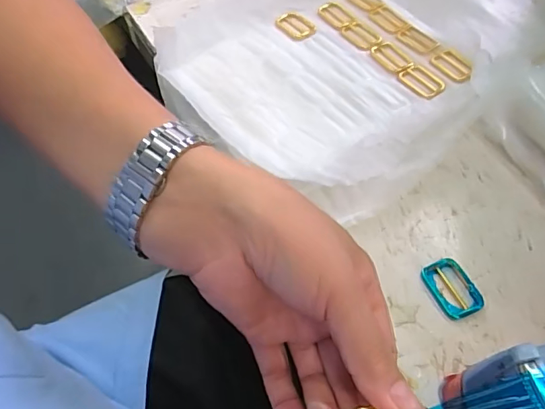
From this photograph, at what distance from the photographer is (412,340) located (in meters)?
0.324

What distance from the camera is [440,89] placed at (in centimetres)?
45.9

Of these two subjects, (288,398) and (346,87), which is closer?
(288,398)

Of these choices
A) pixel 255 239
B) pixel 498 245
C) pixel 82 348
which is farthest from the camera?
pixel 82 348

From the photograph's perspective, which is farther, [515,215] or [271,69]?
[271,69]

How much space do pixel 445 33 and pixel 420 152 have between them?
22.9cm

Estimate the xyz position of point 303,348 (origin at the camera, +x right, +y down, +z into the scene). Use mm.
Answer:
(19, 86, 278)

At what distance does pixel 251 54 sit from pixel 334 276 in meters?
0.342

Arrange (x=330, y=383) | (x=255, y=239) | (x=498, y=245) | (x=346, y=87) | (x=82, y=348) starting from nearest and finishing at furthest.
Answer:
(x=255, y=239) < (x=330, y=383) < (x=498, y=245) < (x=82, y=348) < (x=346, y=87)

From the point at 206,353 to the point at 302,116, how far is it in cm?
23.2

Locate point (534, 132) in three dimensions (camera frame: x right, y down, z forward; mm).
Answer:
(212, -59, 374)

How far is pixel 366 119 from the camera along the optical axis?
1.420 ft

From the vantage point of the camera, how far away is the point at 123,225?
0.741 feet

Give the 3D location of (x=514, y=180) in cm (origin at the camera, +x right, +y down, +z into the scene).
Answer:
(20.8, -2.1, 39.7)

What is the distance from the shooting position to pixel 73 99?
0.780 feet

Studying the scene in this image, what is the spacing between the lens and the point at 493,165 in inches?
15.90

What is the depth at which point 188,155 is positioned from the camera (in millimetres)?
215

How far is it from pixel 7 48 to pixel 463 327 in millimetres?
337

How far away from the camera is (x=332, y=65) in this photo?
479 mm

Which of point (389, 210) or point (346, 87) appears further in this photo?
point (346, 87)

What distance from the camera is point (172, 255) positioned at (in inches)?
8.77

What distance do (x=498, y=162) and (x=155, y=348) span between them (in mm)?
340
